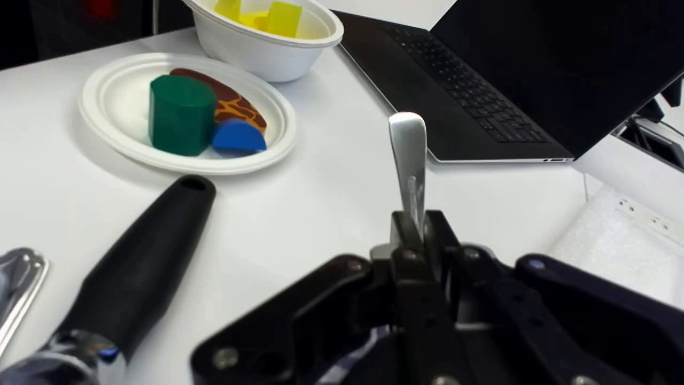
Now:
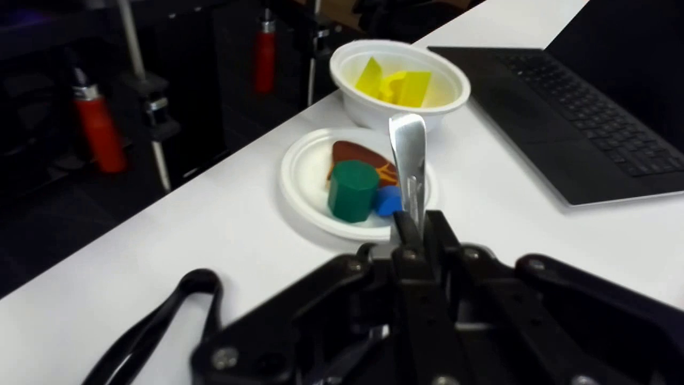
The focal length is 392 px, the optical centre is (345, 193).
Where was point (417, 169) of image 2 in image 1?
moved
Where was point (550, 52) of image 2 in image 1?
[434, 33]
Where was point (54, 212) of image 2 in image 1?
out of view
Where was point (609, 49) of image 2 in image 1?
[484, 31]
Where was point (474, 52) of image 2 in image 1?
[358, 17]
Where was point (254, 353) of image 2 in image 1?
on the gripper
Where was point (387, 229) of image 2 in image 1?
[221, 163]
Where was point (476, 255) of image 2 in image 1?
on the gripper
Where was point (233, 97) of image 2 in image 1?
hidden
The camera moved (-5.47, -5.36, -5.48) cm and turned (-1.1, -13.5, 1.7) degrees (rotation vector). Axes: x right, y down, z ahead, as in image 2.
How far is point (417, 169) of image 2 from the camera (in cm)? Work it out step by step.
Same point in image 1: it moved, so can't triangulate
Estimated depth ≈ 18.1 cm
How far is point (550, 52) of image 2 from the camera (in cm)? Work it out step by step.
Same point in image 1: (434, 33)
Lens distortion: small
Corrected for the turn = (434, 33) rotated by (1.1, 13.5, -1.7) degrees = (534, 6)
Shift in y = 6 - 52 = -46 px
Pixels from centre = 6 - 193 = -187 px
Depth = (focal length * move down - pixels from centre * move ahead) / shift = (392 * (-5.36) - (-187) * (-5.48)) / (-46) = (-2101.12 - 1024.76) / (-46) = -3125.88 / (-46) = 68.0 cm
